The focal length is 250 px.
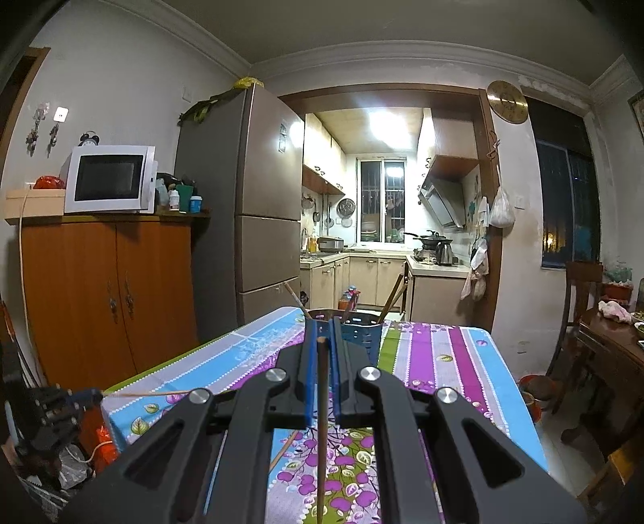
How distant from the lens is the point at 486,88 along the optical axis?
44.56 inches

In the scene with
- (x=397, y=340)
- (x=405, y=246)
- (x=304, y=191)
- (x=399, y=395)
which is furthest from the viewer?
(x=405, y=246)

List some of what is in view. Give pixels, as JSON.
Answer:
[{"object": "chopstick", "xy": [320, 423]}]

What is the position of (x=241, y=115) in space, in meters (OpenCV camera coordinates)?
(-0.406, -0.740, 1.002)

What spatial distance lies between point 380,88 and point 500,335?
1.904m

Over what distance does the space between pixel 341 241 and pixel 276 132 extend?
2.248 meters

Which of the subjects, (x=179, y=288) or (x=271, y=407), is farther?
(x=179, y=288)

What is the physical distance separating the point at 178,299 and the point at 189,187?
524 millimetres

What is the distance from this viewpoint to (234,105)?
1.015 m

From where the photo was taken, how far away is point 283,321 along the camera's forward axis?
0.817 m

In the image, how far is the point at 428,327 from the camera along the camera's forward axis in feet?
2.483

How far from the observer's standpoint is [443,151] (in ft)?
5.145

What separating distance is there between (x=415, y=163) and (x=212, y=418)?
3968 millimetres

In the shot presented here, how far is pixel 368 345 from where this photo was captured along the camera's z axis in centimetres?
42.6

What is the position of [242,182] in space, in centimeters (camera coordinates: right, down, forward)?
(-36.1, -37.5, 101.6)

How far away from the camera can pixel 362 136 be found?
291.8cm

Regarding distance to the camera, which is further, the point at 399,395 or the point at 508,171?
the point at 508,171

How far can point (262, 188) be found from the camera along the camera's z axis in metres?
1.148
